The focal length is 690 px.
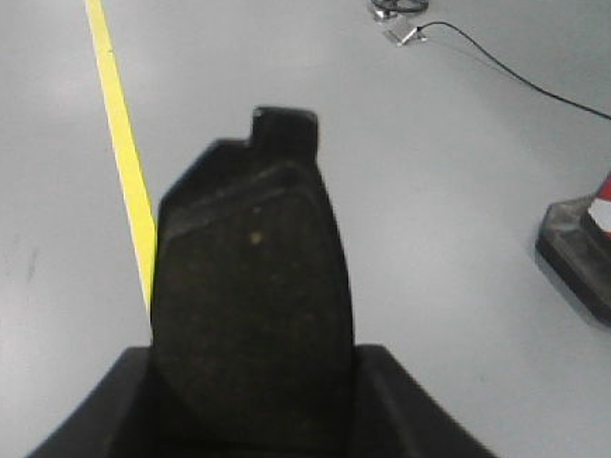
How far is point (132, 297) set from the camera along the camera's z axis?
1.416 metres

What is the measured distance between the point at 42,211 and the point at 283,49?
97.4cm

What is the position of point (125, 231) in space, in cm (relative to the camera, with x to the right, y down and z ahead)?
(-41.1, 0.5, 155.8)

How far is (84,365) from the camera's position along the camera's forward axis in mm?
1286

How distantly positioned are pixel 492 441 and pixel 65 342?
2.635 feet

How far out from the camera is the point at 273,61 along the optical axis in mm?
2147

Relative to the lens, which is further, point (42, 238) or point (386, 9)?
point (386, 9)

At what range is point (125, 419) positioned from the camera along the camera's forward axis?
10.1cm

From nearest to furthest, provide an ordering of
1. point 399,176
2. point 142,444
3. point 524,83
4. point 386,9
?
point 142,444, point 399,176, point 524,83, point 386,9

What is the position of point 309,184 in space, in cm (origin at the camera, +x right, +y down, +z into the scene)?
(0.1, -0.7, 11.6)

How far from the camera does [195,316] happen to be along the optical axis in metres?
0.117

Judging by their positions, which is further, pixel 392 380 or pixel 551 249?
pixel 551 249

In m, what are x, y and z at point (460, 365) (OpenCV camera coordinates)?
(0.289, 0.258, 1.337)

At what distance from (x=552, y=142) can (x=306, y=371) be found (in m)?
1.888

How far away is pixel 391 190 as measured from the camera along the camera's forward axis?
170.7 centimetres

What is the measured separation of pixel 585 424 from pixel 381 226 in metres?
0.584

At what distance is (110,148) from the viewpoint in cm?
178.7

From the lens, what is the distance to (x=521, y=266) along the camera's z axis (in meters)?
1.535

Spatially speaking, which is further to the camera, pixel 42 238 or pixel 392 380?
pixel 42 238

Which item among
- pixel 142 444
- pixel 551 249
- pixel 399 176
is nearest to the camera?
pixel 142 444

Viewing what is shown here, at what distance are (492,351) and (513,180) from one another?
1.799 ft

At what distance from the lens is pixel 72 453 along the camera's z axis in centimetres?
9.1

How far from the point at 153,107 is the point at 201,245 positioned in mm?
1898
